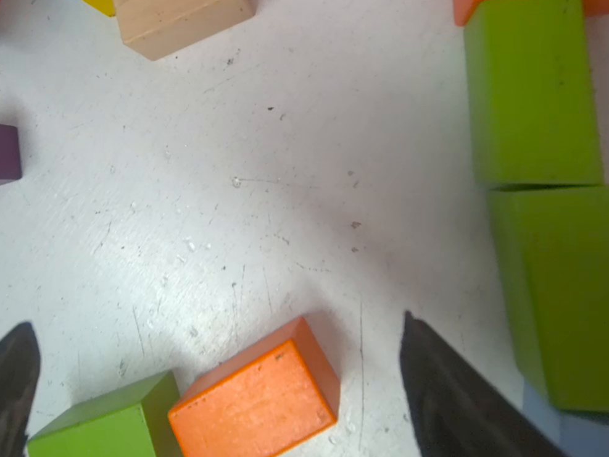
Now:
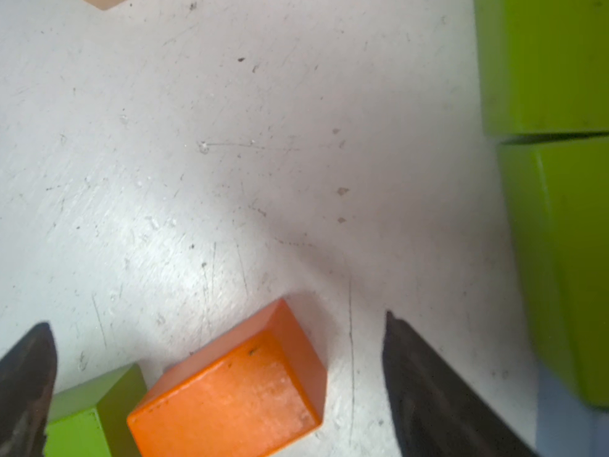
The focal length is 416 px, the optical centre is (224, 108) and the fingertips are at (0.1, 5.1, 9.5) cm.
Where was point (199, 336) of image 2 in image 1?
[228, 348]
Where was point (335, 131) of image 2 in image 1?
[349, 173]
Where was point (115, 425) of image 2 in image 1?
[157, 419]
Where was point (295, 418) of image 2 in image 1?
[314, 415]
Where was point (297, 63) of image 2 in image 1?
[318, 114]
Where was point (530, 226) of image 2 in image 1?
[511, 261]
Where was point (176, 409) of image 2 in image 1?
[212, 406]
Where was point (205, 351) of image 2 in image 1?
[234, 360]
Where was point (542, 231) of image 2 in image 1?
[520, 266]
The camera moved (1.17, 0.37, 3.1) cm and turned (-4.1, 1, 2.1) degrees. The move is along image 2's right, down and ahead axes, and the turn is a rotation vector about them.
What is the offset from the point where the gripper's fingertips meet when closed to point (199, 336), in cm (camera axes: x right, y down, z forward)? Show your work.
In image 1: (228, 348)
Lens distortion: small
Without the rotation = (228, 348) rotated by (4.1, -1, -2.1) degrees = (229, 310)
Disparity in x = 229 - 199 = 30 px
Pixels from centre = 229 - 224 = 5 px
Depth = (focal length * move right - pixels from centre * move ahead) / disparity = (416 * 1.17 - 5 * 3.1) / 30 = (486.72 - 15.5) / 30 = 471.22 / 30 = 15.7 cm
Right of the camera ~ -0.9 cm
Down from the camera ~ 8.0 cm
From the fingertips = (right, down, depth) - fingertips = (-0.9, 8.0, 15.7) - (0.1, 5.1, 9.5) = (-1.0, 2.9, 6.2) cm
Between the fingers? no
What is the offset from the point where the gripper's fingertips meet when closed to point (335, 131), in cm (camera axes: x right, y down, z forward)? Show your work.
In image 1: (349, 173)
Lens distortion: small
Without the rotation = (349, 173) rotated by (4.1, -1, -2.1) degrees = (342, 138)
Disparity in x = 342 - 335 = 7 px, too small to triangulate
Depth by eye ~ 15.7 cm
Right of the camera = (x - centre x) * depth / focal length = (335 - 224) * 15.7 / 416 = 4.2 cm
Down from the camera = (y - centre y) * depth / focal length = (131 - 108) * 15.7 / 416 = 0.9 cm
From the fingertips = (right, down, depth) - fingertips = (4.2, 0.9, 15.7) - (0.1, 5.1, 9.5) = (4.1, -4.2, 6.2) cm
Between the fingers? no
